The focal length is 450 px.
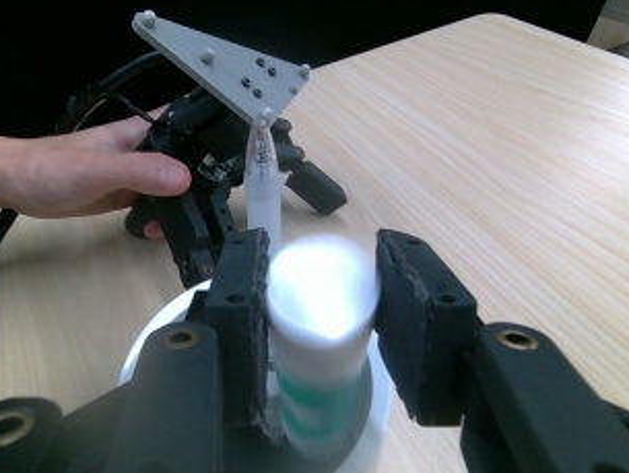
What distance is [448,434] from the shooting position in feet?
0.707

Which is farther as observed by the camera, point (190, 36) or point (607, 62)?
point (607, 62)

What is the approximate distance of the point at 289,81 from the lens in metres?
0.227

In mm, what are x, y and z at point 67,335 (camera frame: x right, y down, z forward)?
(-153, 61, 265)

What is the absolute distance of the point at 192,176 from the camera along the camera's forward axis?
0.780 feet

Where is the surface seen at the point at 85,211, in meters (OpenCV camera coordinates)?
(-0.145, -0.016, 0.274)

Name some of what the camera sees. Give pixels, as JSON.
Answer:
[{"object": "marker", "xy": [320, 333]}, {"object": "clear-capped pen", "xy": [260, 182]}]

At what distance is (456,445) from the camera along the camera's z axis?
212 mm

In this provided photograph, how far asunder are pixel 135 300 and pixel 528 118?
35.2cm

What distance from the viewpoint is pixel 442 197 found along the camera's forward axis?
33.6cm

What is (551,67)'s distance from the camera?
1.515ft

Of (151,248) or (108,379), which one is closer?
(108,379)

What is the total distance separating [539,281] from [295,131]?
23.7 centimetres

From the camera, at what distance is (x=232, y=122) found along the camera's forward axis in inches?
8.90

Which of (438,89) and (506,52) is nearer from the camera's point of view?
(438,89)

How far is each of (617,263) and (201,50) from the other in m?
0.268

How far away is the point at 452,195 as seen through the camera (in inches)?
13.23
